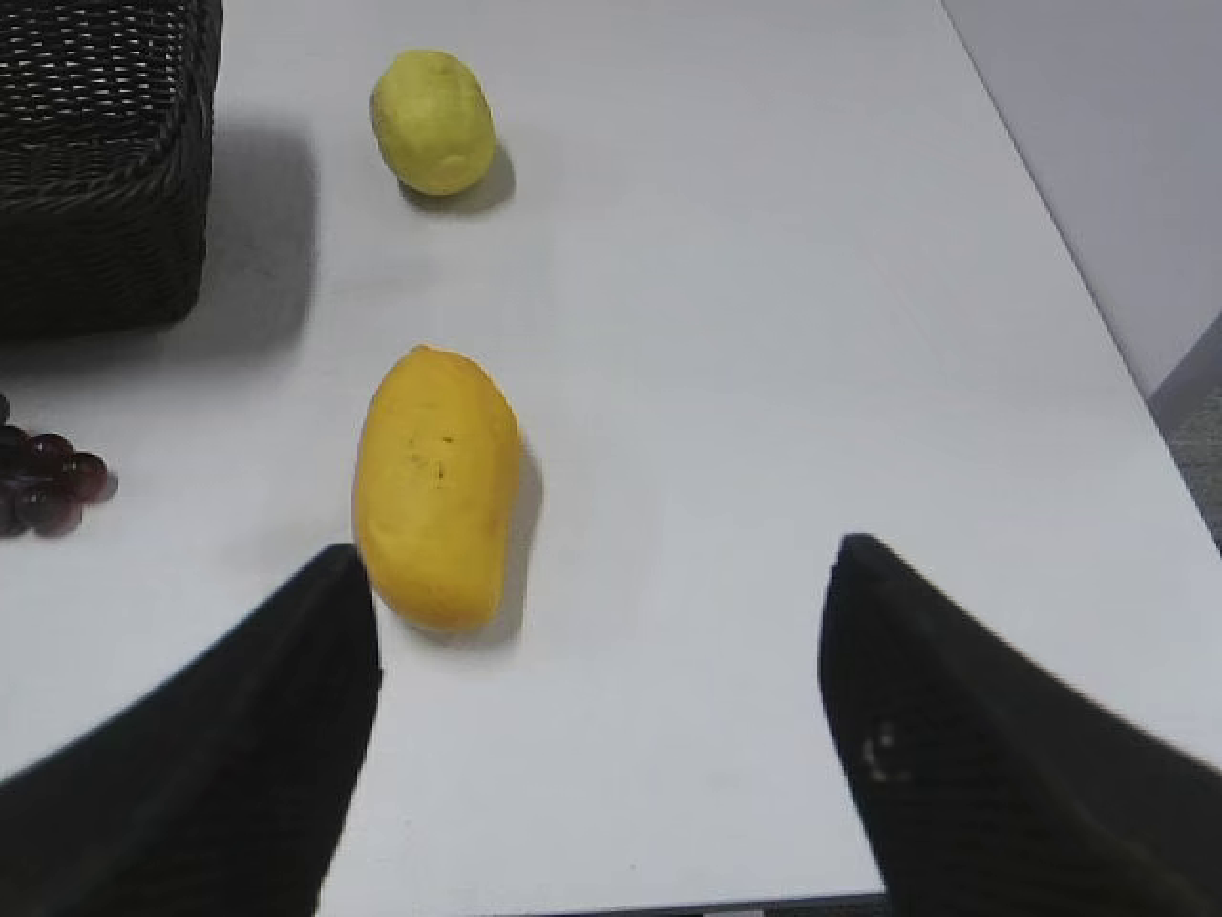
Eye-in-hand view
[request] How much jaw opening does the lemon require?
[reply] 5.6 centimetres
[request] I want to know how far the bench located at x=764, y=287 is from the camera.
[reply] 43.2 centimetres
[request] The mango — depth?
[reply] 31.0 centimetres
